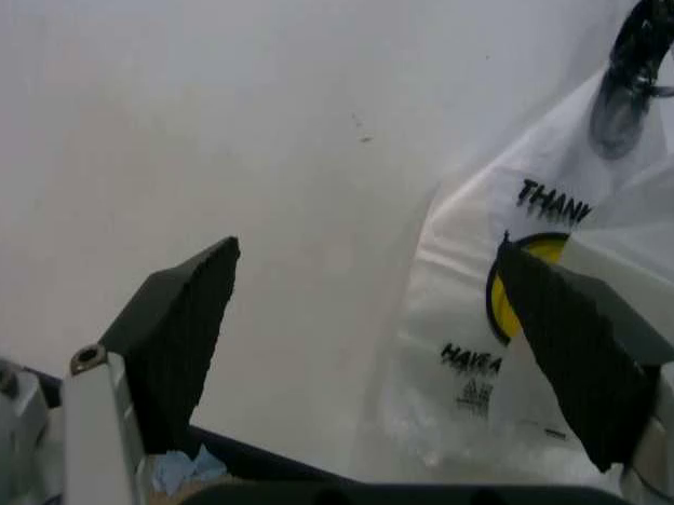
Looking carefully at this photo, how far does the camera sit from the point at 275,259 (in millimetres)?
464

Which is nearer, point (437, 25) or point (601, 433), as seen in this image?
point (601, 433)

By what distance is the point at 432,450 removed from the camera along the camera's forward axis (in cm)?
44.2

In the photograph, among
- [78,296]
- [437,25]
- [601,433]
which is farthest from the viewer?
[78,296]

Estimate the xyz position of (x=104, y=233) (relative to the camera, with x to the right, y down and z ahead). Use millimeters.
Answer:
(-306, -19, 459)

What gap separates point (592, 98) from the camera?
374 mm

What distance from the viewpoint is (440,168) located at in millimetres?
425

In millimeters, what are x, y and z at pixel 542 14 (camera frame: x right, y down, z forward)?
(222, -192, 375)

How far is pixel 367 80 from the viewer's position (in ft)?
1.31

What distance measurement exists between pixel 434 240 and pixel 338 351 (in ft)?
0.61

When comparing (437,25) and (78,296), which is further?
(78,296)

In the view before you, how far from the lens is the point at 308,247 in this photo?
0.46 metres

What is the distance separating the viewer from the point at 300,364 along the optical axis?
50.6 cm

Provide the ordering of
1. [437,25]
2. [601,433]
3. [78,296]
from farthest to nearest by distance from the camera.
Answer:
1. [78,296]
2. [437,25]
3. [601,433]

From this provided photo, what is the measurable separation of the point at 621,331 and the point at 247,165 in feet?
1.31

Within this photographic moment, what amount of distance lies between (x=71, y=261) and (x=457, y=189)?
50.8cm

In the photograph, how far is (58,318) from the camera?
1.631ft

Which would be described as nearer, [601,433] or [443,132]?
[601,433]

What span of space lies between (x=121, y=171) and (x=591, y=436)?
0.49m

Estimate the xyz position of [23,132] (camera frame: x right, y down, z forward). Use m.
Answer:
(-0.383, -0.110, 0.425)

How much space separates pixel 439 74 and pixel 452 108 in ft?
0.11

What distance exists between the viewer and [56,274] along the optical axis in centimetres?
47.8

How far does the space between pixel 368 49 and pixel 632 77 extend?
0.903 ft
